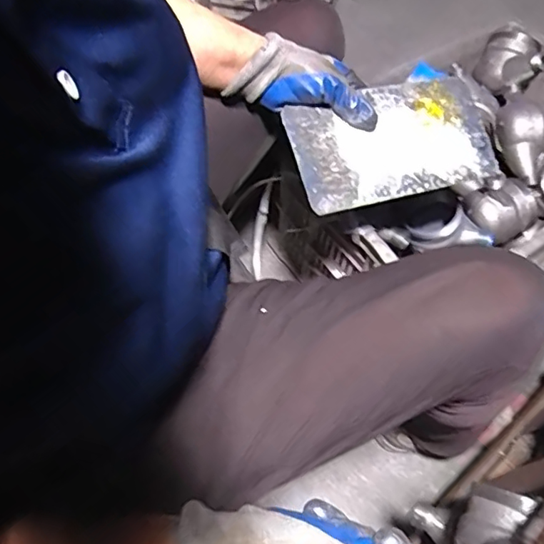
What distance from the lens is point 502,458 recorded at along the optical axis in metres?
0.67

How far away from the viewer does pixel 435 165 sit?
1.892ft

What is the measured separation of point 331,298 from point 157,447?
16.5 cm

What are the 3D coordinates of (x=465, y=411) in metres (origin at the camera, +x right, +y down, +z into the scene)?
(0.171, 0.123, 0.477)

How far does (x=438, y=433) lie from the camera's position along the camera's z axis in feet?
2.00

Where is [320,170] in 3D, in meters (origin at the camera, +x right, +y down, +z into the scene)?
(0.048, -0.099, 0.528)

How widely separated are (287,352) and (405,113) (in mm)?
323

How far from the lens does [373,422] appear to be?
1.297ft

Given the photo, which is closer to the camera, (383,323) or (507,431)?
(383,323)

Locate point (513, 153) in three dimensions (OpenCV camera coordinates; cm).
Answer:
(33.7, -16.6, 75.2)

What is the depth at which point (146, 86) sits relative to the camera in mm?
269

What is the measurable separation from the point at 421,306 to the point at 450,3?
3.845ft

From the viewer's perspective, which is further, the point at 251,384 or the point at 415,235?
the point at 415,235

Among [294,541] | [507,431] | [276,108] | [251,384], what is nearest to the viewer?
[294,541]

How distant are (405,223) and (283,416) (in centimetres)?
40.7

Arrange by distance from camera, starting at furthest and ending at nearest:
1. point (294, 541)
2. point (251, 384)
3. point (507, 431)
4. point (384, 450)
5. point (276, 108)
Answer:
point (384, 450)
point (507, 431)
point (276, 108)
point (251, 384)
point (294, 541)

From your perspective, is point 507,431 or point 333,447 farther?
point 507,431

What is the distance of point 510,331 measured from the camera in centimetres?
39.7

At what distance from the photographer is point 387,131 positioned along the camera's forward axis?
1.867ft

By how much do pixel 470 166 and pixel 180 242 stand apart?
43.4 cm

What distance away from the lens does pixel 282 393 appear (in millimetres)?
386

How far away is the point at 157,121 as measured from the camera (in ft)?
0.90

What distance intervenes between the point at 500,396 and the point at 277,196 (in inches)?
18.45
